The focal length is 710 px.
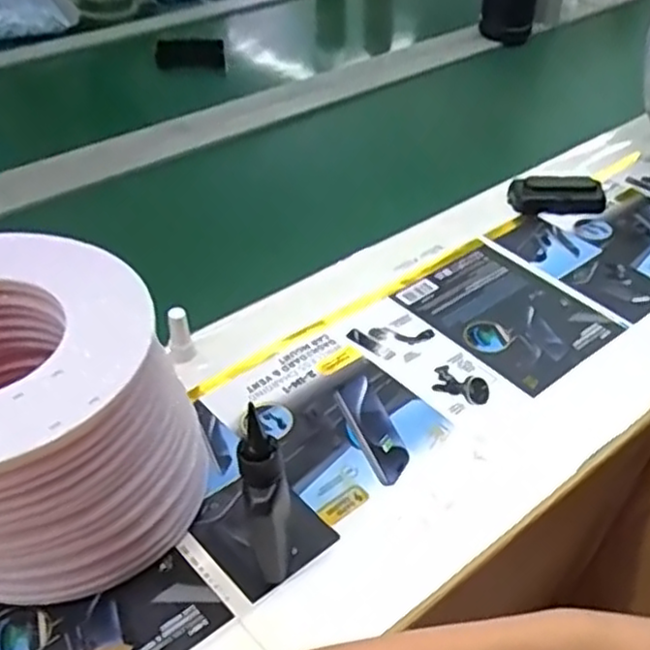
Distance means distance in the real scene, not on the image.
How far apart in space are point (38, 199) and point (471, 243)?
1.698 ft

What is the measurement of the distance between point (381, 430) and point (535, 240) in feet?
1.034

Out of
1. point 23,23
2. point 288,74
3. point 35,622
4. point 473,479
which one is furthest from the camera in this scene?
point 23,23

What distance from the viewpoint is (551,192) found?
80.7 centimetres

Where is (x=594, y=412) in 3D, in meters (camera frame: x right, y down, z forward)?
(0.224, 0.072, 0.574)

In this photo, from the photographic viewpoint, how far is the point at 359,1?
58.51 inches

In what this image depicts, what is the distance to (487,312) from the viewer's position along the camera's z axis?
0.687m

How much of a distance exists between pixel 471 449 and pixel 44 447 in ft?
1.040

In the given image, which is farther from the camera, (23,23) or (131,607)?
(23,23)

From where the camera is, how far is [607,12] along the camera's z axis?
4.141ft

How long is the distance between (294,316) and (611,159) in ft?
1.543

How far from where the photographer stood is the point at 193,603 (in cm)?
46.8

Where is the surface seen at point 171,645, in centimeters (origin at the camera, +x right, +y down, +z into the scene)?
(-9.9, 20.7, 44.5)

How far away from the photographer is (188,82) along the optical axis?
109.9 cm

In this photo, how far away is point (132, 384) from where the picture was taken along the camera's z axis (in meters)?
0.408

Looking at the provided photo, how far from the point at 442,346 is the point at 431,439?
11.3cm

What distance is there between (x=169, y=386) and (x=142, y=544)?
0.109 m

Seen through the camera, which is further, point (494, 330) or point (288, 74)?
point (288, 74)

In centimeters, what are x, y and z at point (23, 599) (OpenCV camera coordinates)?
(-19.6, 18.0, 46.3)

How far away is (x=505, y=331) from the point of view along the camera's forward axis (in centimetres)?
66.2

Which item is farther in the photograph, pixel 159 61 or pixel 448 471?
pixel 159 61

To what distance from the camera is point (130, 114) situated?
3.678 feet

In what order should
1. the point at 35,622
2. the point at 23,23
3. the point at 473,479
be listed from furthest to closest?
the point at 23,23
the point at 473,479
the point at 35,622
